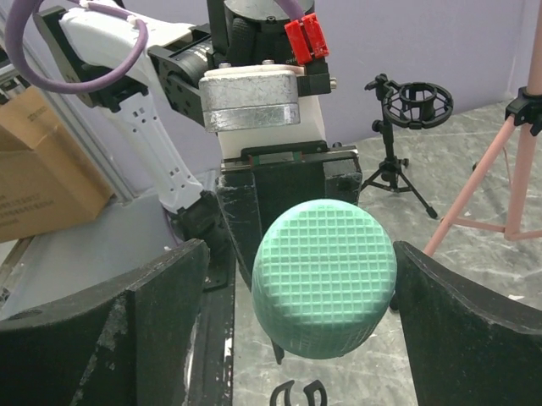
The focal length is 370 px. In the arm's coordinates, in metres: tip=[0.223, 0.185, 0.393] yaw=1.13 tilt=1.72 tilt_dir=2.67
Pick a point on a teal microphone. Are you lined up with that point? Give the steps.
Teal microphone: at (326, 262)
Where the gripper would land if it went straight down: below the image
Gap right in the image ≈ 0.017 m
Gap up in the image ≈ -0.037 m, after correcting for the viewing angle (in raw pixels, the point is above the landing spot)
Image right, in the arm's axes = (cos(yaw), sin(yaw)) = (cos(1.13), sin(1.13)) = (0.427, 0.904)
Image up, in the arm's axes = (-sin(yaw), cos(yaw)) = (-0.904, 0.427)
Move = gap right × image right + gap up × image up = 0.017 × (0.427, 0.904) + (-0.037) × (-0.904, 0.427) = (0.041, 0.000) m
New position = tip + move = (0.223, 0.185) + (0.041, 0.000) = (0.264, 0.185) m
Distance to move = √(0.041² + 0.000²) = 0.041 m
Lined up (within 0.02 m)? 0.041 ≥ 0.02, so no
